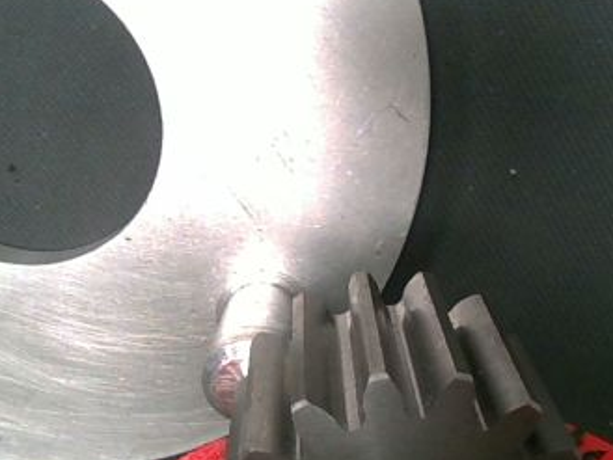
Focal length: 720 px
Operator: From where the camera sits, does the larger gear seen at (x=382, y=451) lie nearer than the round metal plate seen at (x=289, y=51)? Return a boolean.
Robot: True
